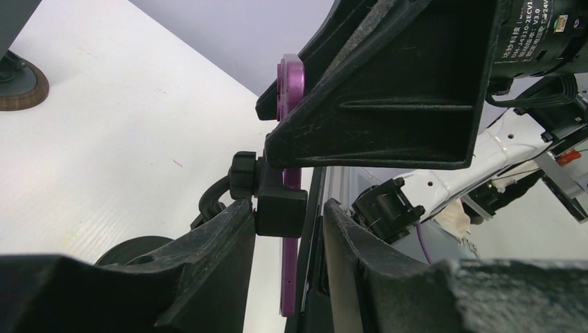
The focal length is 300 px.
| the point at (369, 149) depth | 0.12 m |
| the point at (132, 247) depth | 0.29 m |
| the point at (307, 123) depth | 0.12 m |
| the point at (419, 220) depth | 0.40 m |
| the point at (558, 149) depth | 0.39 m |
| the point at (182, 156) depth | 0.42 m |
